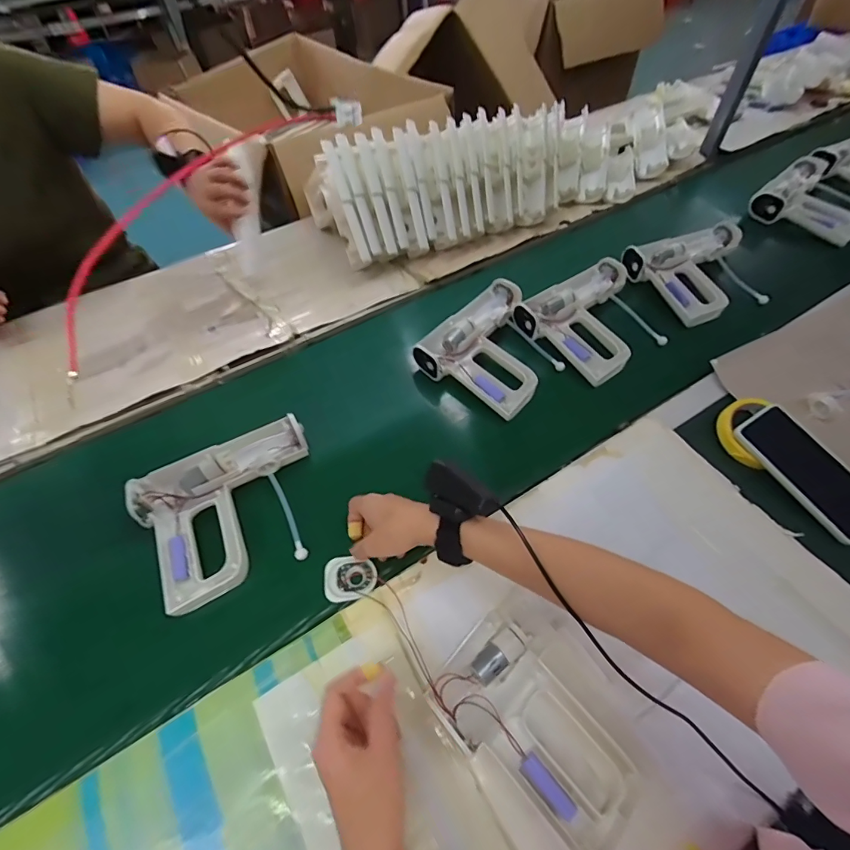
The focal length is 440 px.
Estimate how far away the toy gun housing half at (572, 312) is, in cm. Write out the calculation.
Edge pixels: (521, 329), (625, 268)
Real size: about 19.5 cm
Size in pixels = sqrt((625 - 521)^2 + (329 - 268)^2) = 121 px
Depth = focal length * real size / size in pixels = 440 * 19.5 / 121 = 70.9 cm
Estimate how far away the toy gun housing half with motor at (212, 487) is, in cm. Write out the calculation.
Edge pixels: (129, 515), (307, 442)
Real size: about 23.6 cm
Size in pixels = sqrt((307 - 129)^2 + (515 - 442)^2) = 192 px
Depth = focal length * real size / size in pixels = 440 * 23.6 / 192 = 54.1 cm
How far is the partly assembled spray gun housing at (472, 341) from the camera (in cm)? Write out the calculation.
Edge pixels: (419, 370), (519, 286)
Real size: about 20.3 cm
Size in pixels = sqrt((519 - 419)^2 + (370 - 286)^2) = 131 px
Depth = focal length * real size / size in pixels = 440 * 20.3 / 131 = 68.2 cm
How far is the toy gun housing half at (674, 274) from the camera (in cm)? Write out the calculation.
Edge pixels: (626, 248), (735, 248)
Real size: about 19.3 cm
Size in pixels = 735 - 626 = 109 px
Depth = focal length * real size / size in pixels = 440 * 19.3 / 109 = 77.9 cm
